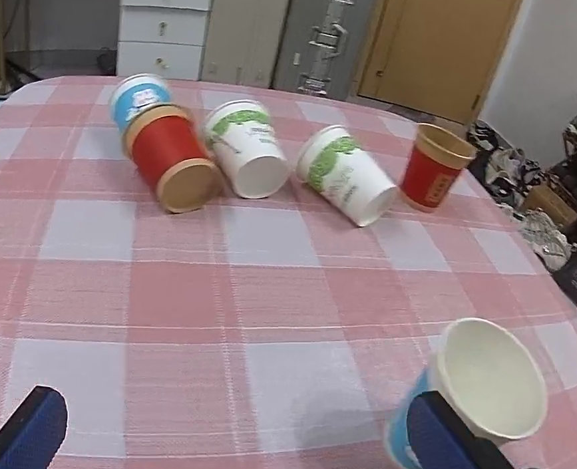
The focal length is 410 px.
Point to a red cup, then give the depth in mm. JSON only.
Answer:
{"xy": [436, 174], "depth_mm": 427}

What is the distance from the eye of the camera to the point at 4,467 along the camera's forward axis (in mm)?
61

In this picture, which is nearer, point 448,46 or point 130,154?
point 130,154

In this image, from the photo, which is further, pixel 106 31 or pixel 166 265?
pixel 106 31

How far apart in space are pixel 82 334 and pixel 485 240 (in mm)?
438

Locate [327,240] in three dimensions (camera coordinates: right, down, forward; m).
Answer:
(0.035, 0.005, 0.369)

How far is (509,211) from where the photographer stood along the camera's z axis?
134.4cm

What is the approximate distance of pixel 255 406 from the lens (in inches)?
8.87

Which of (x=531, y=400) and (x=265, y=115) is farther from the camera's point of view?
(x=265, y=115)

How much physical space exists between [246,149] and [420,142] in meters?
0.195

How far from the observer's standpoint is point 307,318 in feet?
0.956

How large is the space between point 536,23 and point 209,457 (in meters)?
2.867

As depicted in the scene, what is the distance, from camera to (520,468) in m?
0.229

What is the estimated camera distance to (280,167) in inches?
14.71

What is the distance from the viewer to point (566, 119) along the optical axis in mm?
1868

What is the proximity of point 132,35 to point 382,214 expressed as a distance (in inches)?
56.90

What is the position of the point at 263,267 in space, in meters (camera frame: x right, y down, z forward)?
(-0.020, 0.026, 0.320)

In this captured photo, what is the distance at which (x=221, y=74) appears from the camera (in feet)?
5.290
